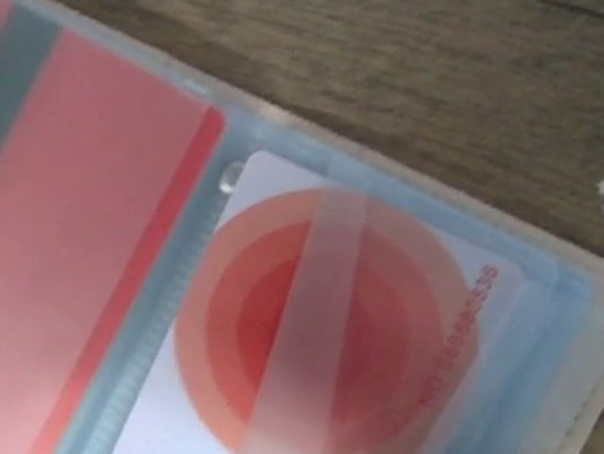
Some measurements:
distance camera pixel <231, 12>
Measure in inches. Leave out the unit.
6.0

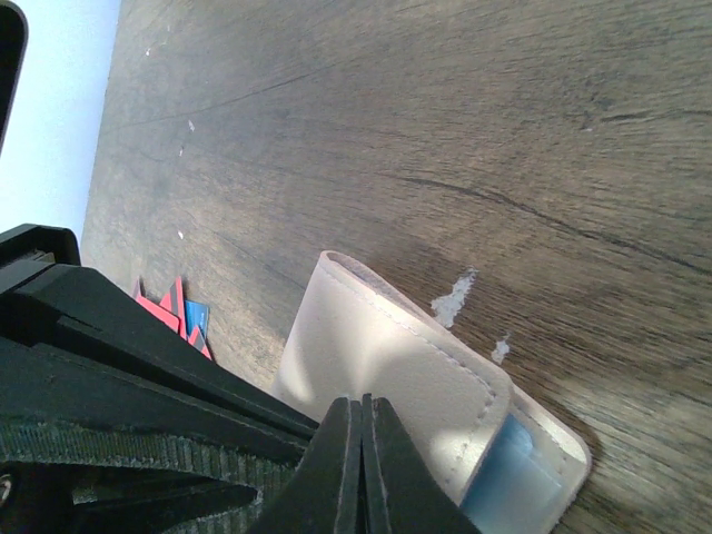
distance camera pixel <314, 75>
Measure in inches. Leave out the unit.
6.6

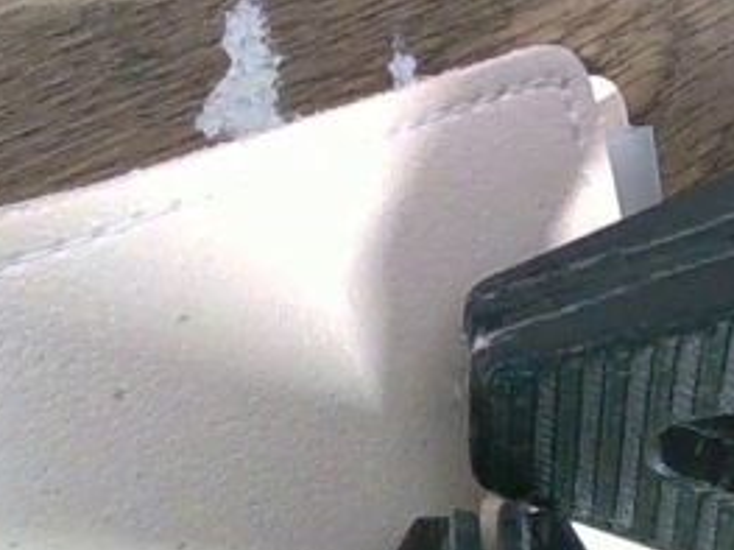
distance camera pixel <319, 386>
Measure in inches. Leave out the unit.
3.7

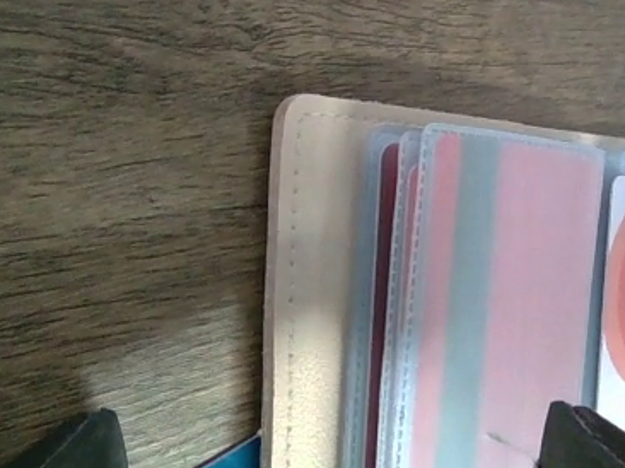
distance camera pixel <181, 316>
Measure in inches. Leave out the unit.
4.2

